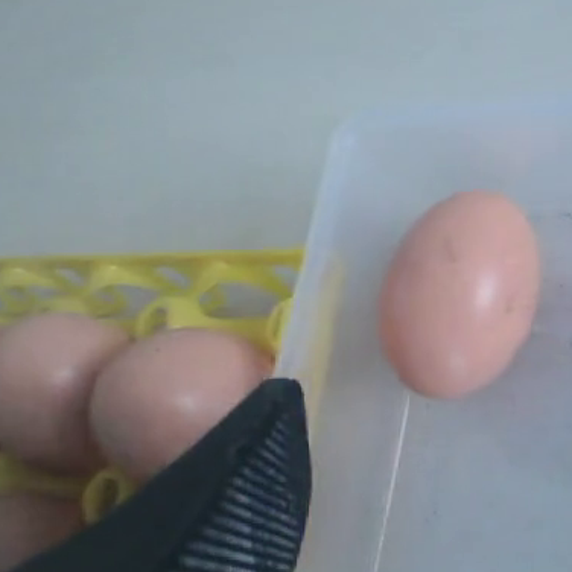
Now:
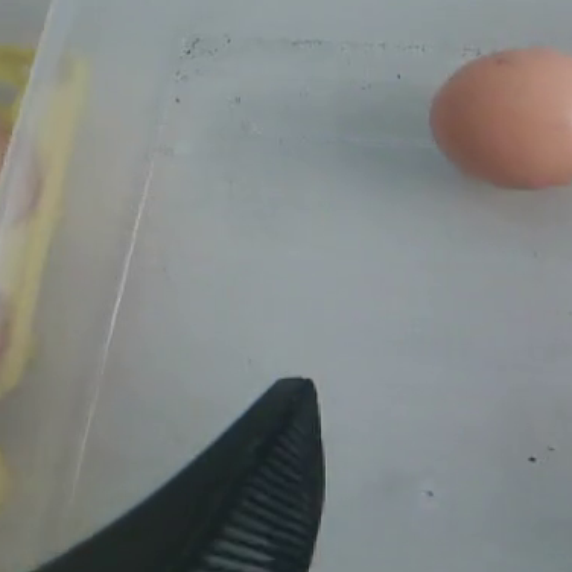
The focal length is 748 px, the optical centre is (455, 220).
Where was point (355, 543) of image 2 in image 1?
out of view
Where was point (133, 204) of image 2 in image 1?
[396, 426]
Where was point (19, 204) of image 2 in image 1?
hidden
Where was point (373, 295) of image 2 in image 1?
out of view
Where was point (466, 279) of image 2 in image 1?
out of view
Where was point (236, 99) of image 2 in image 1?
hidden
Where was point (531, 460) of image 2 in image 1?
out of view
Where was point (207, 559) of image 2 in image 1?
on the gripper
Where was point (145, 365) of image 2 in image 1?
out of view
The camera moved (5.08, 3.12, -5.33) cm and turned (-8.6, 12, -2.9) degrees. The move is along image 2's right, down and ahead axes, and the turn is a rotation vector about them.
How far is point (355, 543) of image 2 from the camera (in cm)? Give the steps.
Same point in image 1: out of view, so can't triangulate
Depth by eye ≈ 23.5 cm
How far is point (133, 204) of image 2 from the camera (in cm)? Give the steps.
Same point in image 1: (396, 426)
Lens distortion: small
Corrected for the turn = (396, 426) rotated by (8.6, -12, 2.9) degrees = (229, 307)
Parallax in y = 307 - 204 = 103 px
Pixels from centre = 307 - 220 = 87 px
Depth = (focal length × move down - pixels from centre × move ahead) / parallax = (748 × 3.12 - 87 × (-5.33)) / 103 = (2333.76 - (-463.71)) / 103 = 2797.47 / 103 = 27.2 cm
